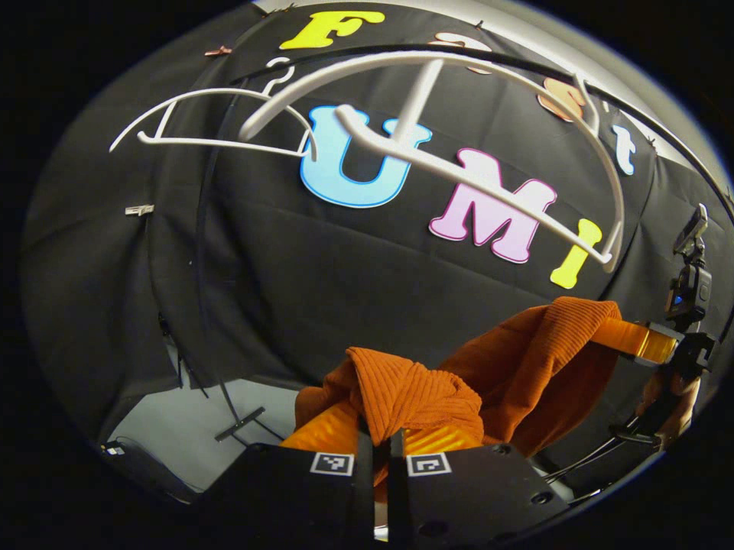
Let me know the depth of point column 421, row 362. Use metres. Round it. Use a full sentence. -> The range from the camera to point column 421, row 362 is 0.80 m.
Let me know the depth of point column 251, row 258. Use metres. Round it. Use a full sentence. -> The range from the camera to point column 251, row 258 is 0.69 m.
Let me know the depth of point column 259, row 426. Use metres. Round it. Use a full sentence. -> The range from the camera to point column 259, row 426 is 0.84 m.
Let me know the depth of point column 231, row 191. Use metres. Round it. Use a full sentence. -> The range from the camera to point column 231, row 191 is 0.61 m.
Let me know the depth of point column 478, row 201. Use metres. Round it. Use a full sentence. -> The range from the camera to point column 478, row 201 is 0.59 m.
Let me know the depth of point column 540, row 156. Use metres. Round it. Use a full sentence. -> The range from the camera to point column 540, row 156 is 0.51 m.
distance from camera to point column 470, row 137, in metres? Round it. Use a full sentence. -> Relative to the camera, point column 470, row 137 sits at a depth of 0.52 m.
